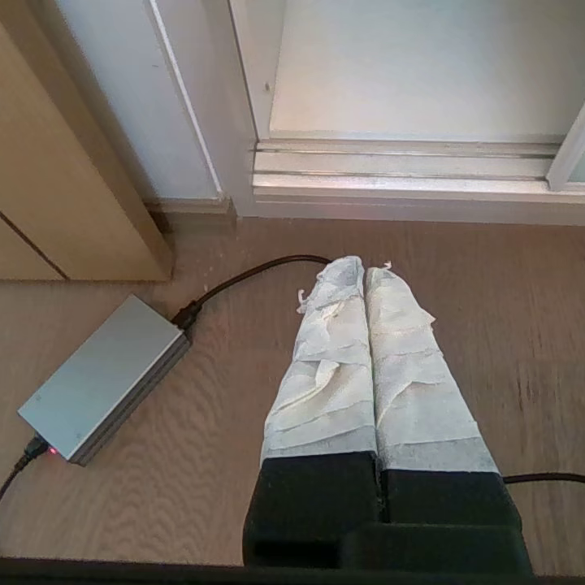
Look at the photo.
I'm about to grab the small grey box at column 82, row 403. How wide is it?
a: 0.110 m
b: 0.331 m
c: 0.229 m
d: 0.159 m
a
How long is the small grey box at column 82, row 403, measured along its longest visible side?
a: 0.330 m
b: 0.207 m
c: 0.833 m
d: 0.524 m
b
